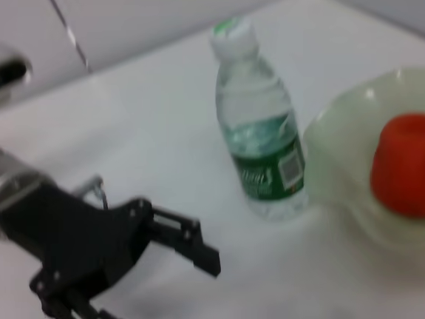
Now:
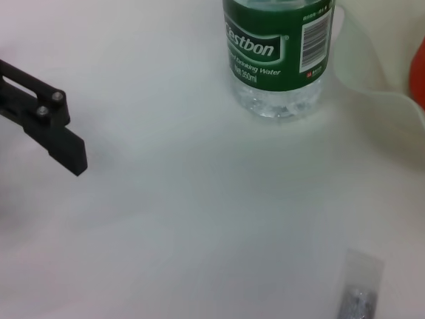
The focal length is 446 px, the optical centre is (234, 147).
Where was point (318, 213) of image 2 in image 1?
[310, 284]
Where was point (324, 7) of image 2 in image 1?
[291, 148]
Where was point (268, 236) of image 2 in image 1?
[276, 303]
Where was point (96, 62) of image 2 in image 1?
[157, 193]
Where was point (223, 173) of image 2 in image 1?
[245, 262]
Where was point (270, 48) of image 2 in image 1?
[263, 175]
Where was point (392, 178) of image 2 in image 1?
[361, 254]
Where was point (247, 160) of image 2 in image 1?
[261, 251]
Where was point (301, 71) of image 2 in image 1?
[287, 186]
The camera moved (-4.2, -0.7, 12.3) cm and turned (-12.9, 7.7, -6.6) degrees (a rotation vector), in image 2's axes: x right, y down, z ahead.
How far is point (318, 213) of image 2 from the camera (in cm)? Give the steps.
Match in image 1: (310, 284)
Lens distortion: small
Without the rotation = (310, 284) rotated by (12.9, -7.7, 6.6) degrees = (238, 183)
Parallax in x = 238 - 318 = -80 px
Pixels from centre = 238 - 234 = 4 px
Depth = (focal length * move right - pixels from centre * move ahead) / parallax = (446 * (-4.2) - 4 * 12.3) / (-80) = (-1873.2 - 49.2) / (-80) = -1922.4 / (-80) = 24.0 cm
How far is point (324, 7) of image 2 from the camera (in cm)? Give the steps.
Match in image 1: (291, 148)
Lens distortion: small
Without the rotation = (291, 148) rotated by (12.9, -7.7, 6.6) degrees = (237, 50)
Parallax in x = 237 - 324 = -87 px
Pixels from centre = 237 - 234 = 3 px
Depth = (focal length * move right - pixels from centre * move ahead) / parallax = (446 * (-4.2) - 3 * 12.3) / (-87) = (-1873.2 - 36.9) / (-87) = -1910.1 / (-87) = 22.0 cm
